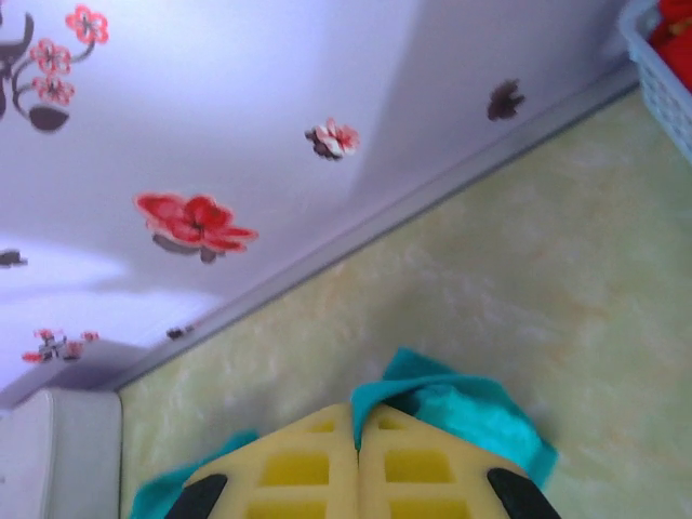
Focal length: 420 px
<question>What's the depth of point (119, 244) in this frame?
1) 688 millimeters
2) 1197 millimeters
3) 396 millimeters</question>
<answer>3</answer>
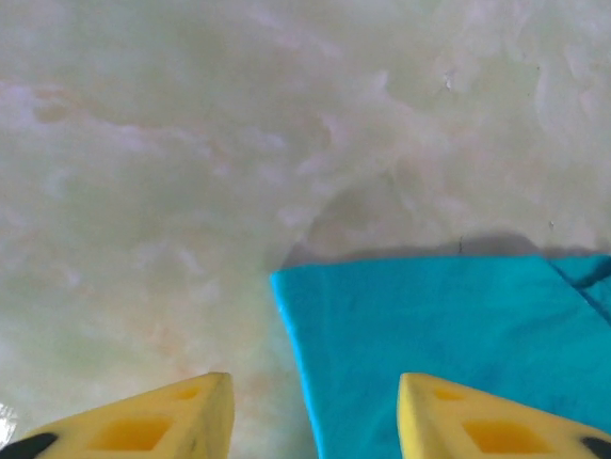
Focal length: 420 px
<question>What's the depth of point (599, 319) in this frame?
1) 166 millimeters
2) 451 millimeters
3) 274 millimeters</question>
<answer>1</answer>
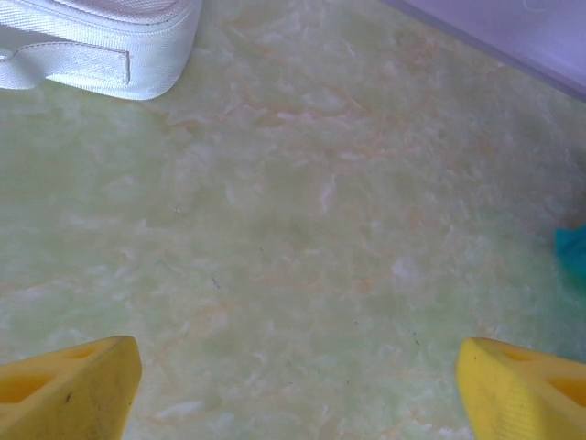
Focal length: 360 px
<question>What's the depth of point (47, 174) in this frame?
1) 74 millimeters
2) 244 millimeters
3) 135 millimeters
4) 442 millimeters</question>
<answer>2</answer>
